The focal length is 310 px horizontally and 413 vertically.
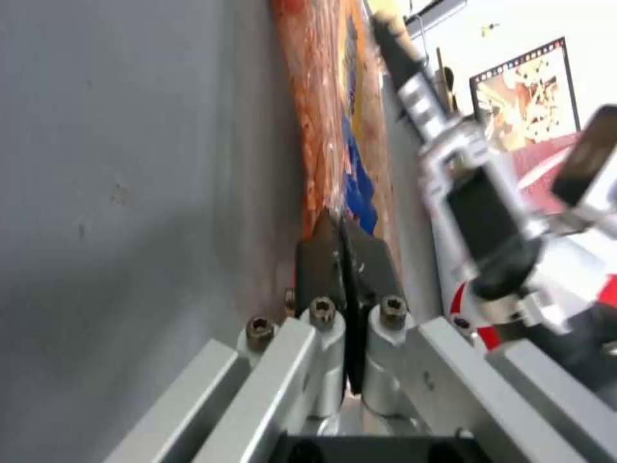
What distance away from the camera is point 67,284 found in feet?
0.247

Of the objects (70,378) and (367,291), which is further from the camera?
(367,291)

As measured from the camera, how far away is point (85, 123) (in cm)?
8.6

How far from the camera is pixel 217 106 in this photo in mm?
132

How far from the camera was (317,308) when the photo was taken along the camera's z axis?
0.331ft

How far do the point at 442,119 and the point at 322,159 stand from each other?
6.9 centimetres

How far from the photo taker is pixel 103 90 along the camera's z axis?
3.61 inches

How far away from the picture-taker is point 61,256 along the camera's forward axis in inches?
2.97

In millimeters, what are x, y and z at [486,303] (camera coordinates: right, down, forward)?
(99, 30, 173)

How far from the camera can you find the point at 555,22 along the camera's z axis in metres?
2.990

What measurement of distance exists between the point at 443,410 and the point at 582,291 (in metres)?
0.125

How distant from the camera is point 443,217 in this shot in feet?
0.541

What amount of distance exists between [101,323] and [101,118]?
0.044 metres

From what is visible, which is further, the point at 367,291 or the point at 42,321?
the point at 367,291

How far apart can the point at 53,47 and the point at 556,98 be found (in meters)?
1.737

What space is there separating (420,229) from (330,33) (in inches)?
12.19

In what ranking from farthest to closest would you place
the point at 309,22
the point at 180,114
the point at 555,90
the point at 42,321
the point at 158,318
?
the point at 555,90 → the point at 309,22 → the point at 180,114 → the point at 158,318 → the point at 42,321

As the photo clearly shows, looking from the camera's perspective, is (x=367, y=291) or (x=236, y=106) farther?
(x=236, y=106)

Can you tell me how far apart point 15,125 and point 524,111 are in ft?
5.563

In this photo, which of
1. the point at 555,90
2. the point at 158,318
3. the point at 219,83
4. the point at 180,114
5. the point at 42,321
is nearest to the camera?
the point at 42,321

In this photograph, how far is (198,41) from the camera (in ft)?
0.424

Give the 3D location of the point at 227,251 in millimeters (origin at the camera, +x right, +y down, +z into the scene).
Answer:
(-32, 6, 123)

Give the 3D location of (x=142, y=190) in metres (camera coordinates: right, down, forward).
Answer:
(-0.052, -0.010, 0.097)
